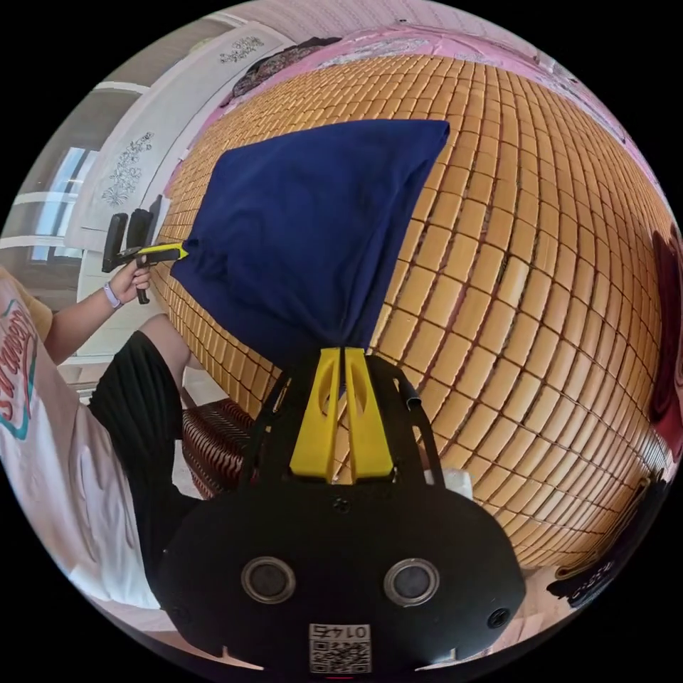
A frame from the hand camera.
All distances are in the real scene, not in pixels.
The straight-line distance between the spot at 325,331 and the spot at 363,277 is 2.3 inches.
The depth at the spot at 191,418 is 14.8 inches.
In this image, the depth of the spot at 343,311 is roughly 6.6 inches.
